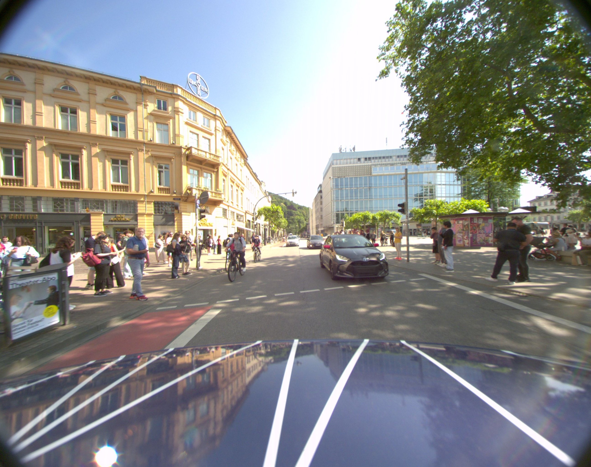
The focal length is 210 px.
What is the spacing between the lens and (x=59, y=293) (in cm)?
348

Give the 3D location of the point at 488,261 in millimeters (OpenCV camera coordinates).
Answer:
(9312, 1263, 10049)

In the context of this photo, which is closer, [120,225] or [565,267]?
[565,267]

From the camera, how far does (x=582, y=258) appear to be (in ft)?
26.2

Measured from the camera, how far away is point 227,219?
1089 inches

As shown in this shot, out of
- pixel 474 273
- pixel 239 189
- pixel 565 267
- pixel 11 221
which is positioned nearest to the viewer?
pixel 474 273

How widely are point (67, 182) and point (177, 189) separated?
820 cm

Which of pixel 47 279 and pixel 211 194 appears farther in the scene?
pixel 211 194

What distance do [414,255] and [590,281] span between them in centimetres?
752

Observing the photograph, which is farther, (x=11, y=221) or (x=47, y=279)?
(x=11, y=221)

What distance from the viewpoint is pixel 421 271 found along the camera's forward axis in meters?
8.22

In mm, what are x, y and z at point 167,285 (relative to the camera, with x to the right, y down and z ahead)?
(-4538, 1744, 7260)

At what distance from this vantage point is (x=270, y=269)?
1026cm

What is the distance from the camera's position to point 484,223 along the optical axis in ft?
55.6

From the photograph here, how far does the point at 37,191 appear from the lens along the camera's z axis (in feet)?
55.7

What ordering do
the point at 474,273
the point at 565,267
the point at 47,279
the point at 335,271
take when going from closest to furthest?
the point at 47,279
the point at 335,271
the point at 474,273
the point at 565,267

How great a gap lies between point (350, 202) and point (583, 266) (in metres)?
68.0

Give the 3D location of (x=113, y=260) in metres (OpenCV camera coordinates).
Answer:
(-4.98, 0.66, 5.65)

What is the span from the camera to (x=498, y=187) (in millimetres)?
50334

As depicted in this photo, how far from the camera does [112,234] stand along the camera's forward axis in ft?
64.1

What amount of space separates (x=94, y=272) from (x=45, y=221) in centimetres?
1976

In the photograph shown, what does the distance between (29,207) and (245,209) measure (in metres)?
24.1

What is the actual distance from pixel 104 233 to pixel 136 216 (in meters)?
2.88
